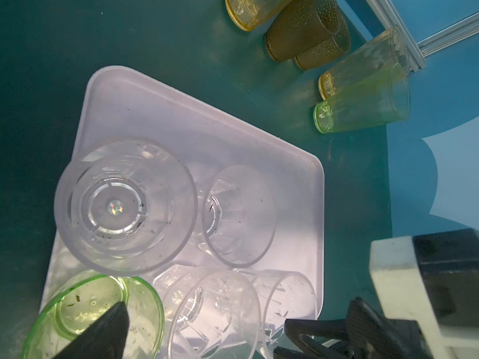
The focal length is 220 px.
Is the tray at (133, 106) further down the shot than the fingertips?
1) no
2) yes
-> 1)
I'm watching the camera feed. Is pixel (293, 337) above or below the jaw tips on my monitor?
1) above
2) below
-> 2)
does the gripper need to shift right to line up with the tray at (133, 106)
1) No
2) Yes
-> 1)
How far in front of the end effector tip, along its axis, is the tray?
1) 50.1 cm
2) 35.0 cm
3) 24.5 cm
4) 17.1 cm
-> 4)
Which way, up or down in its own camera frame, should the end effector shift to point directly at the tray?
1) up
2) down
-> 1)
